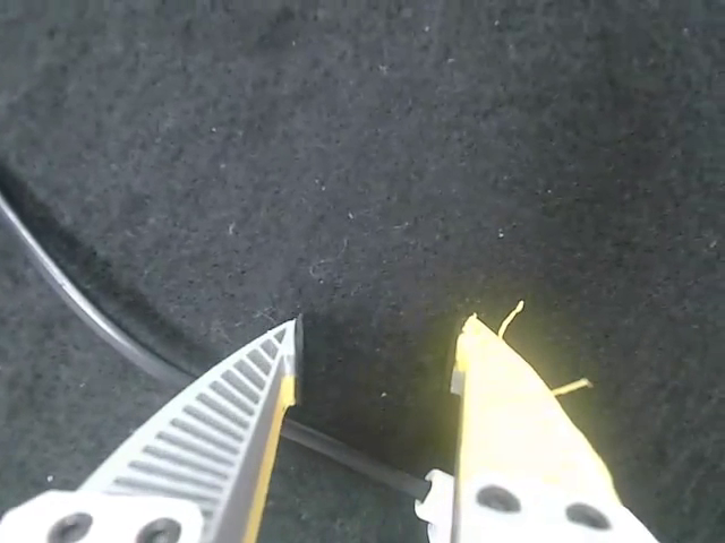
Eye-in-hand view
### What is the depth value of point (x=271, y=284)?
12.2 centimeters

### camera to point (x=662, y=419) distance pls
13.1 centimeters

### Taking depth into account, what's the distance between point (x=662, y=419) and point (x=633, y=414)?
0.8 centimeters

### How distant is point (x=700, y=158) from point (x=279, y=307)?
10.6 centimeters

### In the actual world, point (x=523, y=63) is how far from point (x=417, y=20)?
2.6 centimeters

### What's the depth of point (x=700, y=158) in this frame?
12.3 centimeters

### Taking 5 centimeters as the threshold, is point (x=523, y=63) beyond it from the camera? Write 1 for yes and 0 for no.
1

### How far into the scene is point (x=633, y=414), counting from the camera?
13.1 centimeters

